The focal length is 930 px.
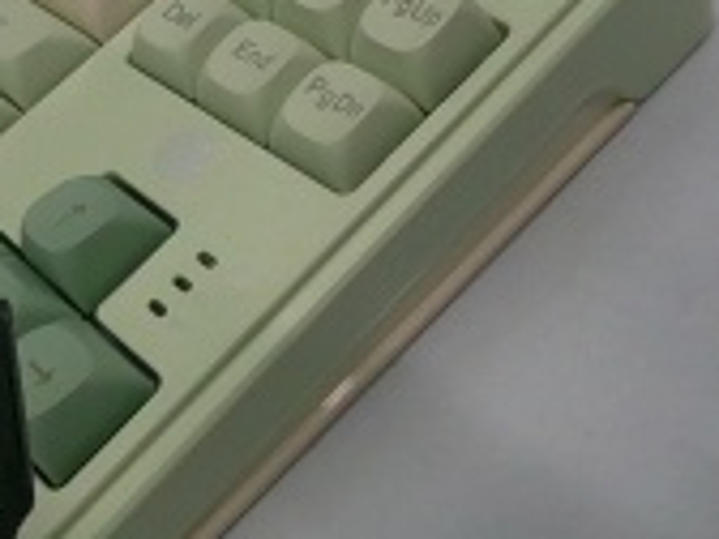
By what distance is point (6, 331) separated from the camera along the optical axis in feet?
0.285

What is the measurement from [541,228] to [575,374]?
29 millimetres

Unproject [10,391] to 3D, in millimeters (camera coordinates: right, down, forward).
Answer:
(-32, 11, 88)

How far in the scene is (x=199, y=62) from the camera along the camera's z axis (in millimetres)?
155

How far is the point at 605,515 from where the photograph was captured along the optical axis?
128mm

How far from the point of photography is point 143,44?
0.162 meters

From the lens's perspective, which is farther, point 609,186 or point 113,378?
point 609,186

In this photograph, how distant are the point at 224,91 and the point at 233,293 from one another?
0.117 ft

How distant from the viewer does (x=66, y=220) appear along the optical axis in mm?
140

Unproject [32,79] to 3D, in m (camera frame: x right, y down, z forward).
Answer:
(-0.058, -0.034, 0.167)

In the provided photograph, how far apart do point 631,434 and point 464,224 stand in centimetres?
4.0

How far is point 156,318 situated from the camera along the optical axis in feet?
0.437

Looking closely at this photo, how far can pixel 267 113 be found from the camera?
14.5 cm

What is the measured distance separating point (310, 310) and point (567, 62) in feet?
0.189

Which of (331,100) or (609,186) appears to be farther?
(609,186)

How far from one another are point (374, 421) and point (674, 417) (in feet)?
0.147

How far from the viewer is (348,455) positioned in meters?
0.142

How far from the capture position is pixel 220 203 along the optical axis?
0.142 meters

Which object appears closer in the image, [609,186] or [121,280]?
[121,280]

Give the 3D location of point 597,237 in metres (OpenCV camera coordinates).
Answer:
(0.040, -0.005, 0.156)

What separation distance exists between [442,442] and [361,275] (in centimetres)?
2.9
